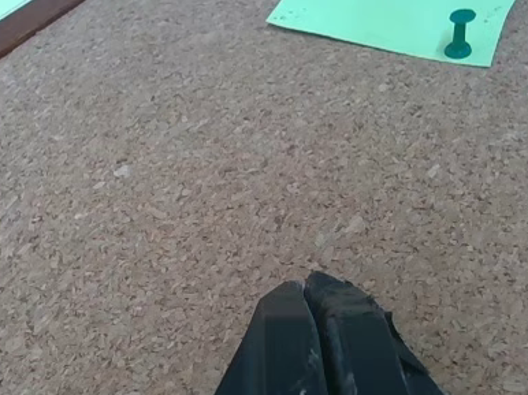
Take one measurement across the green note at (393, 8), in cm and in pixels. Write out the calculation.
Real size: about 7.3 cm
Edges: (281, 0), (504, 17)
Size in pixels = sqrt((504 - 281)^2 + (17 - 0)^2) = 224 px
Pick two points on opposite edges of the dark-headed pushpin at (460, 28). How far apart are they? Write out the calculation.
Real size: about 1.3 cm
Edges: (457, 59), (462, 10)
Size in pixels = sqrt((462 - 457)^2 + (59 - 10)^2) = 49 px
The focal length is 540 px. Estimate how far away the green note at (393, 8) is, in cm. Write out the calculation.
Depth = focal length * real size / size in pixels = 540 * 7.3 / 224 = 17.6 cm
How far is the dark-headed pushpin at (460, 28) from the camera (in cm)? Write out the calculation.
Depth = focal length * real size / size in pixels = 540 * 1.3 / 49 = 14.3 cm
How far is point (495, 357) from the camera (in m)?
0.097
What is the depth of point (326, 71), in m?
0.158
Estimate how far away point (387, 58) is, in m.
0.160
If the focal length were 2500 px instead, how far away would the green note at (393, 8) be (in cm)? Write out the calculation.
Depth = focal length * real size / size in pixels = 2500 * 7.3 / 224 = 81.5 cm
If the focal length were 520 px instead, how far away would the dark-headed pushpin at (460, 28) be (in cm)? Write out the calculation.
Depth = focal length * real size / size in pixels = 520 * 1.3 / 49 = 13.8 cm
